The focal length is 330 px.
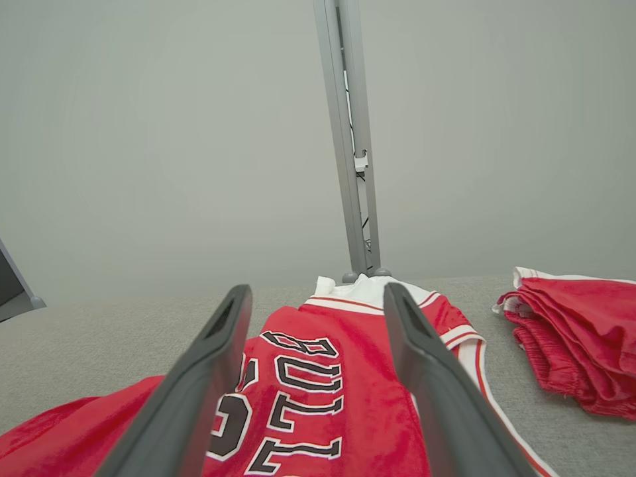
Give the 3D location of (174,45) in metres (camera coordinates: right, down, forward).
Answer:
(-0.271, -0.365, 0.601)

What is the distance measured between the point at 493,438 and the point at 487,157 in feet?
2.120

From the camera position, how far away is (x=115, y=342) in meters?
0.410

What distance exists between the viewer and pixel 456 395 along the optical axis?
2.62 inches

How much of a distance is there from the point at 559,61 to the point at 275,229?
596 millimetres

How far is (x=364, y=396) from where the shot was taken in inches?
9.83

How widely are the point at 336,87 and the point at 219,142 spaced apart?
0.852 ft

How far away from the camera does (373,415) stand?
233 millimetres

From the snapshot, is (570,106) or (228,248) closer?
(570,106)

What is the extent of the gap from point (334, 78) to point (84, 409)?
59.7 cm

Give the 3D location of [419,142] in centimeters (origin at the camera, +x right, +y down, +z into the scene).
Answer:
(19.1, -18.1, 61.9)

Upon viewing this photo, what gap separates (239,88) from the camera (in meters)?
0.624

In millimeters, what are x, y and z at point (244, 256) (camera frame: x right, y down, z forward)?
(-173, 42, 771)

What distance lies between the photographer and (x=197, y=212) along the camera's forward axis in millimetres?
744

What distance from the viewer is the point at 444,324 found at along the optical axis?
30.4cm

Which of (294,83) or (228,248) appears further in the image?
(228,248)

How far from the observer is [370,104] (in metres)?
0.608

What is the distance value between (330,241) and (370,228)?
3.65 inches

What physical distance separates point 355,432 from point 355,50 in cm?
59.1

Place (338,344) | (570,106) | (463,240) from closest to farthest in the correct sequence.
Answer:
(338,344)
(570,106)
(463,240)

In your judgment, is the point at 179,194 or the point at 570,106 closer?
the point at 570,106

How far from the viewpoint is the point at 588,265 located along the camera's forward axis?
0.652 metres

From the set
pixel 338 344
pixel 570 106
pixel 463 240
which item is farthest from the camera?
pixel 463 240
